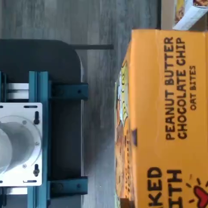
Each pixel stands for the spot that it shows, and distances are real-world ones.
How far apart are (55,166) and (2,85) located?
24.2 cm

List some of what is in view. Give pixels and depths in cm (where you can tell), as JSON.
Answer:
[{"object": "white round plate", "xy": [36, 152], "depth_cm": 60.6}, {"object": "orange box", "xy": [182, 121]}, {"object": "gray wood floor", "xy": [99, 26], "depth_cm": 104.9}]

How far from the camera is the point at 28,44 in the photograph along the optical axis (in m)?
0.699

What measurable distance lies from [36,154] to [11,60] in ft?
0.849

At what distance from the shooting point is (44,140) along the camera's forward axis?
0.621 meters

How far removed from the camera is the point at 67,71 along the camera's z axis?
0.692 metres

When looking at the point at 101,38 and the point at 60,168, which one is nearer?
the point at 60,168

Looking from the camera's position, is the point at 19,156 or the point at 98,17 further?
the point at 98,17

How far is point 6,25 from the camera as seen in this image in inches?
41.25

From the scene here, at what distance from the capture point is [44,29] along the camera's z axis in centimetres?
104.8

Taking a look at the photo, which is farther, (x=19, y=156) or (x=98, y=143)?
(x=98, y=143)

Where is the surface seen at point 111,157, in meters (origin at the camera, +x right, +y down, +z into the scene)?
(0.028, 0.205, 1.005)

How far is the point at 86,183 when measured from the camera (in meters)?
0.647

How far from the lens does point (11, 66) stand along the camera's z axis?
69.4 centimetres

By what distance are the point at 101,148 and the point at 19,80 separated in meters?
0.445

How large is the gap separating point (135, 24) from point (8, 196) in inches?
29.90

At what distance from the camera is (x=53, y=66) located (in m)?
0.693

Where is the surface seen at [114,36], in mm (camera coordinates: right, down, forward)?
(41, -266, 1045)
